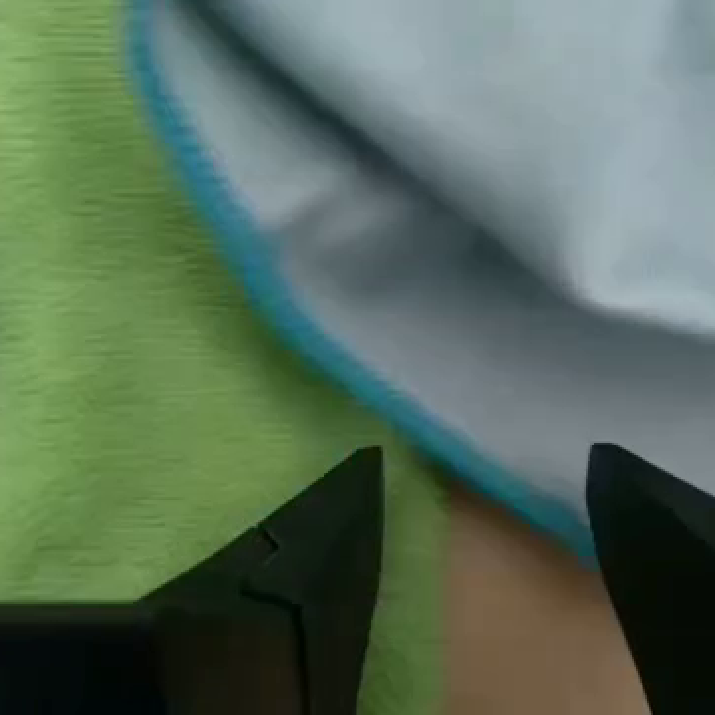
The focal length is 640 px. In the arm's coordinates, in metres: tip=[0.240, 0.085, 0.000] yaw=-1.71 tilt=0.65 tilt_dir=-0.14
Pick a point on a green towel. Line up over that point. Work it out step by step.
Green towel: at (2, 340)
Spot straight below the gripper: (479, 477)
Error right in the picture ≈ -0.077 m
Error up in the picture ≈ 0.019 m
Picture right, in the arm's axes = (cos(yaw), sin(yaw)) = (cos(-1.71), sin(-1.71)) = (-0.139, -0.990)
Picture up, in the arm's axes = (-sin(yaw), cos(yaw)) = (0.990, -0.139)
Move = error right × picture right + error up × picture up = -0.077 × (-0.139, -0.990) + 0.019 × (0.990, -0.139) = (0.030, 0.074) m
Target = tip + move = (0.240, 0.085) + (0.030, 0.074) = (0.270, 0.159) m
Length of the move = √(0.030² + 0.074²) = 0.080 m
Lined up before moving (within 0.02 m)? 0.080 ≥ 0.02, so no
